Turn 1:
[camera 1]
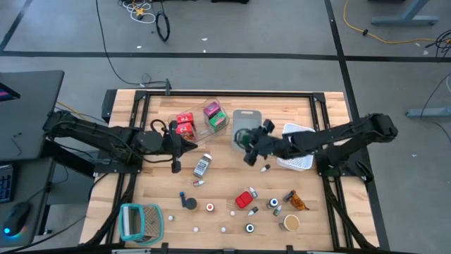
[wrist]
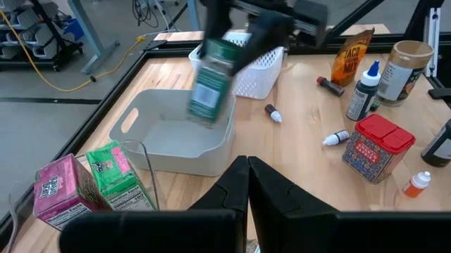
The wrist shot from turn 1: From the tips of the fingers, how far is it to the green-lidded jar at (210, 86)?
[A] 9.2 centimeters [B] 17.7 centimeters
B
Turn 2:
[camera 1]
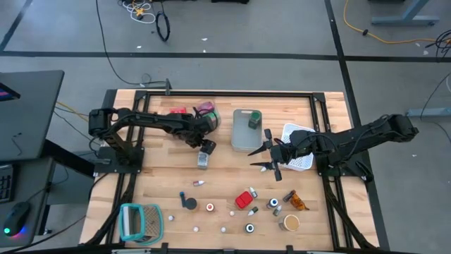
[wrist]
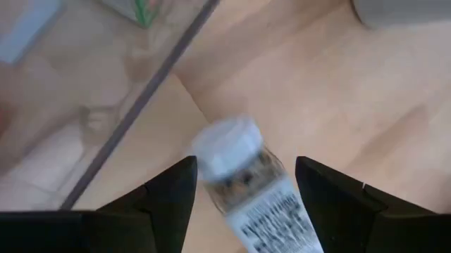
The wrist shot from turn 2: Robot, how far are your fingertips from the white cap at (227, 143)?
2.3 centimeters
